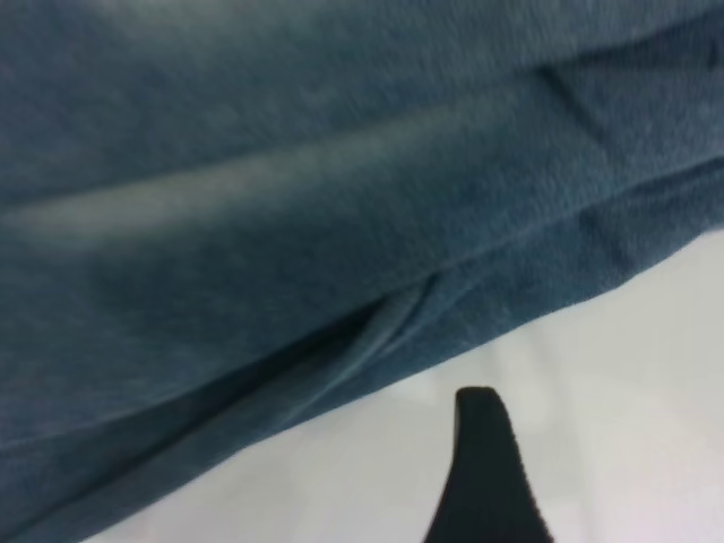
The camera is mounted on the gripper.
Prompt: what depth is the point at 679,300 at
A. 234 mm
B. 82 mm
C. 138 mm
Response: A

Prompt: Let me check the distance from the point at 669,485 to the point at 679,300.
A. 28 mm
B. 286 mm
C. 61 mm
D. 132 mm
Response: C

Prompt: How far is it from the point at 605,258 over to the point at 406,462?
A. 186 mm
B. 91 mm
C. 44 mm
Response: B

